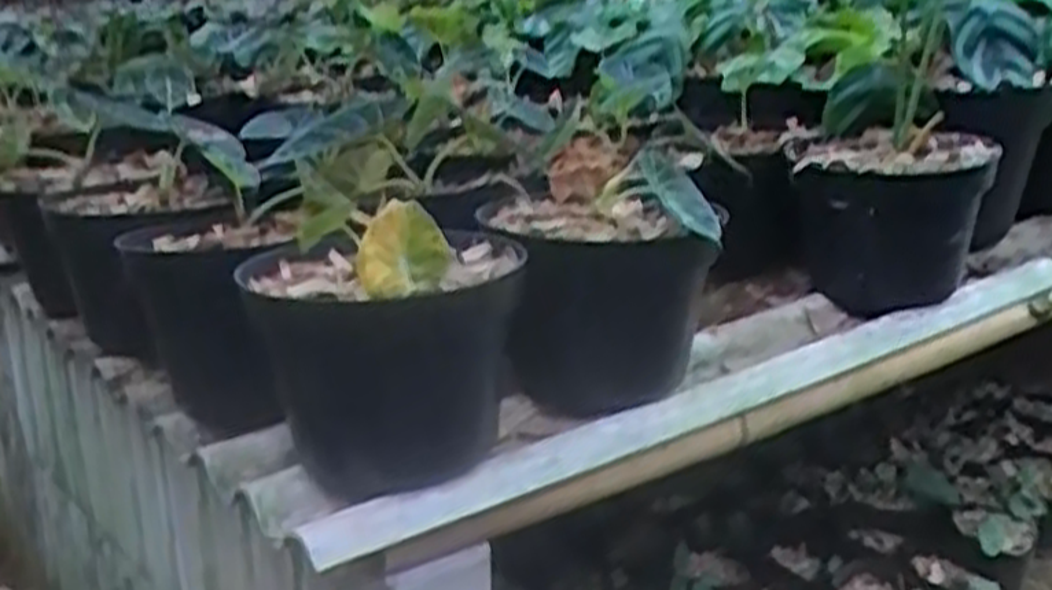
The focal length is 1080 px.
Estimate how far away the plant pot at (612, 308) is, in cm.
75.5
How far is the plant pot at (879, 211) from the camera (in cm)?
90.8
